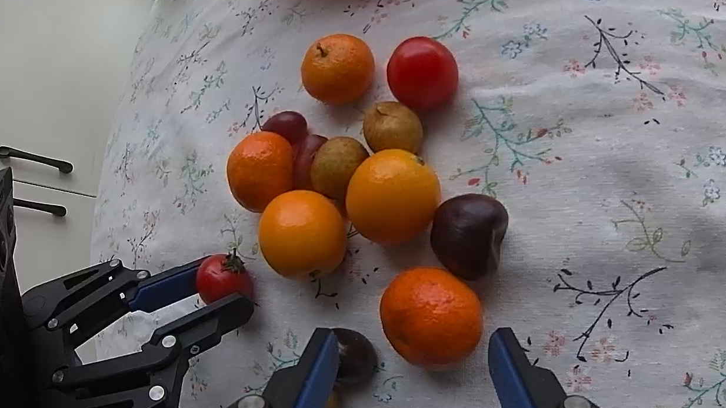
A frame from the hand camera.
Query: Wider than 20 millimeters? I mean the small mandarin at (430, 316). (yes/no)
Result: yes
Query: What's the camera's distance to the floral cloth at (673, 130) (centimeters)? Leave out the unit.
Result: 11.4
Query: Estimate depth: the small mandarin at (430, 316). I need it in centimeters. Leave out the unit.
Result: 11.7
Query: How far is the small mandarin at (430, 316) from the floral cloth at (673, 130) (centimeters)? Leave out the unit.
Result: 12.4
